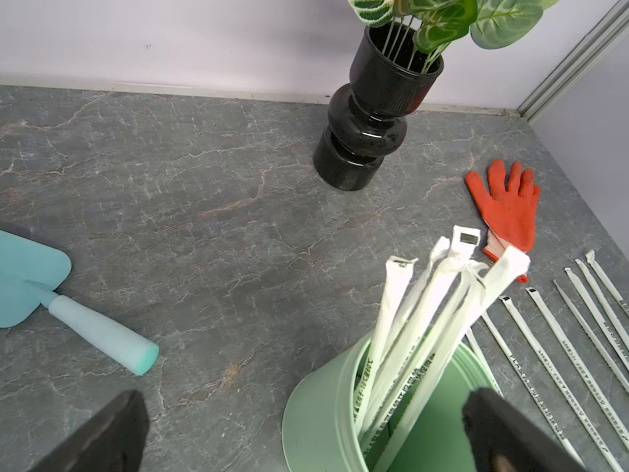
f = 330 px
How far apart are the blue trowel at (x=13, y=276) and the surface at (x=307, y=308) in real space, point to point? Round it. Use a full sentence.
Answer: The 3D distance between the blue trowel at (x=13, y=276) and the surface at (x=307, y=308) comes to 28 cm.
how far is the surface at (x=466, y=276) from the surface at (x=251, y=361) in real life
Round it. Use a full sentence.
Answer: The estimated distance from the surface at (x=466, y=276) to the surface at (x=251, y=361) is 22 cm.
What's the as-the-crow-flies distance from the surface at (x=470, y=286) to the surface at (x=224, y=54)? Round it. Use a full sentence.
Answer: From the surface at (x=470, y=286) to the surface at (x=224, y=54) it is 44 cm.
What distance is the surface at (x=307, y=308) from the camera at? Round it. Use a full sentence.
Answer: From the viewpoint of this photo, the surface at (x=307, y=308) is 37 cm away.
